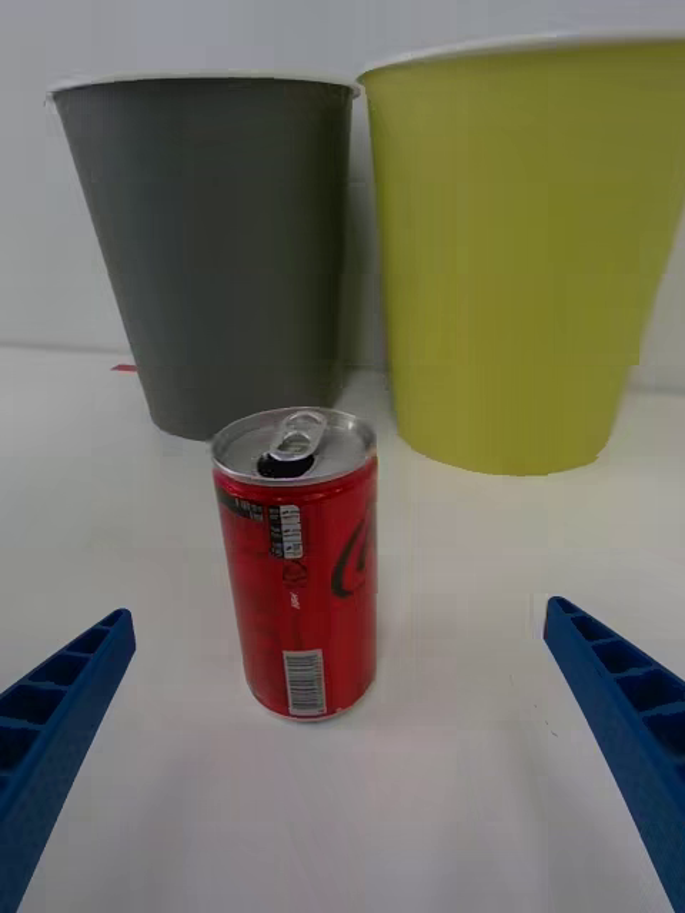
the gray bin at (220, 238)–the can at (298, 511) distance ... 9.7 inches
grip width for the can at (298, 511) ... 1.9 inches
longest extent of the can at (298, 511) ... 4.4 inches
